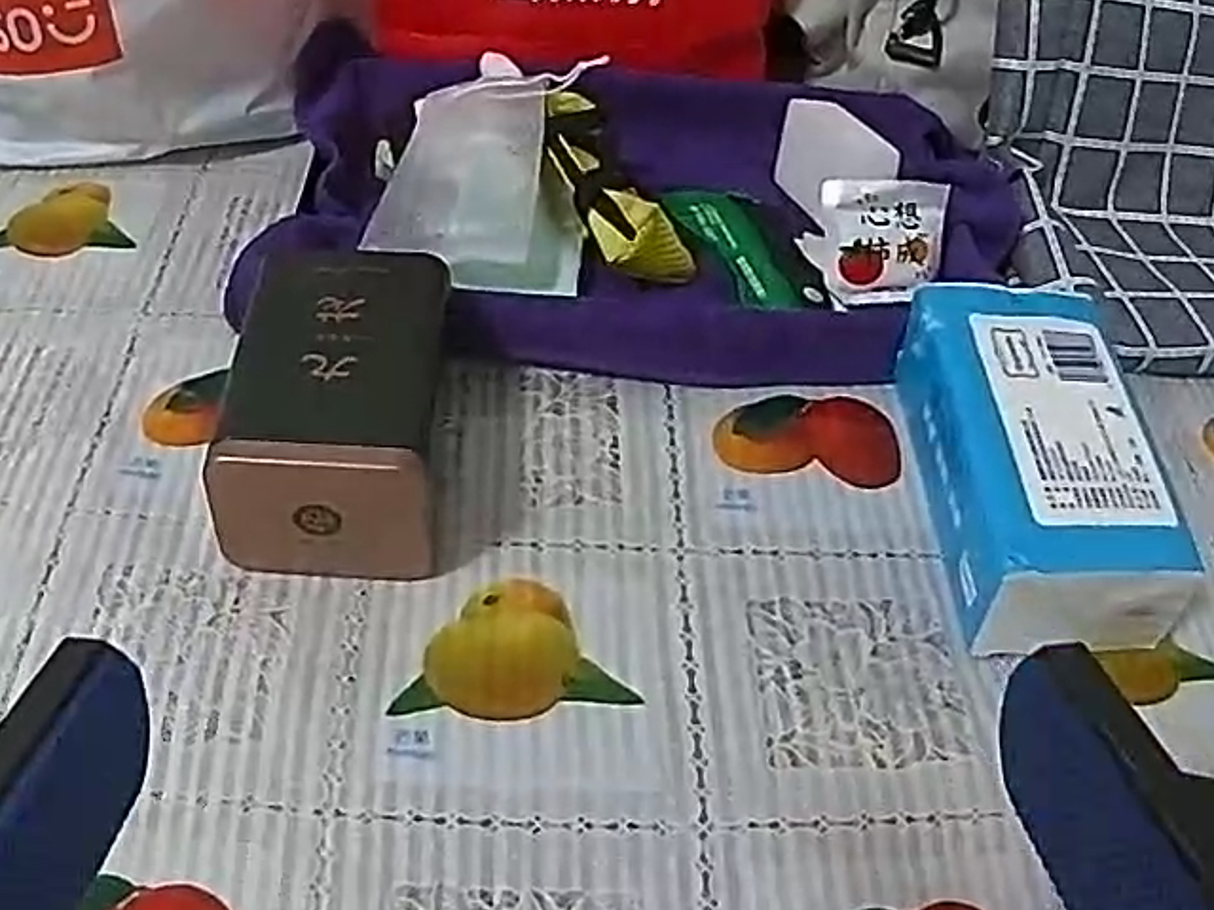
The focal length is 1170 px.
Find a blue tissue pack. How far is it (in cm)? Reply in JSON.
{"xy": [1049, 459], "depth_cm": 41.9}
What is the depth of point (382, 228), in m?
0.550
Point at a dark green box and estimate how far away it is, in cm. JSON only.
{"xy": [331, 414], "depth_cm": 40.8}
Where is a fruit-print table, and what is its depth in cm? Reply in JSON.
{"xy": [558, 840], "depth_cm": 35.6}
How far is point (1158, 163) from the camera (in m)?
0.627
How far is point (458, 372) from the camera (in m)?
0.520
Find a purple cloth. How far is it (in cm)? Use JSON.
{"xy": [348, 114], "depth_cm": 61.4}
